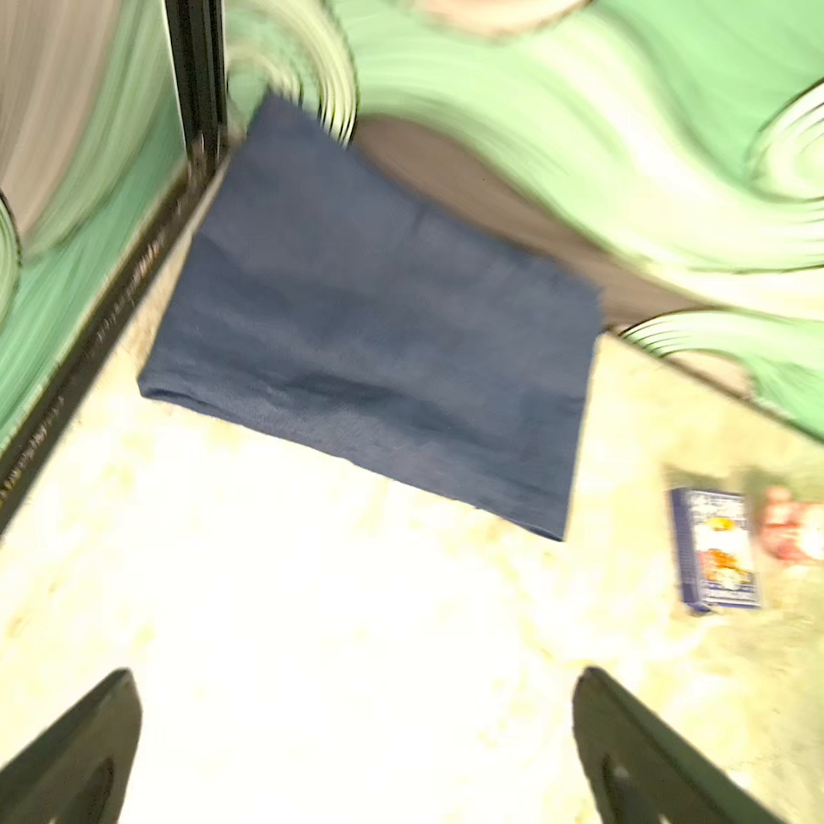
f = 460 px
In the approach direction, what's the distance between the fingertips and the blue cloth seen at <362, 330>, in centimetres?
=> Along where the gripper points, the separation between its tips and the blue cloth seen at <362, 330> is 29.8 cm.
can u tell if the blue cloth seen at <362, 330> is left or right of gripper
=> The side of the gripper that the blue cloth seen at <362, 330> is on is the right.
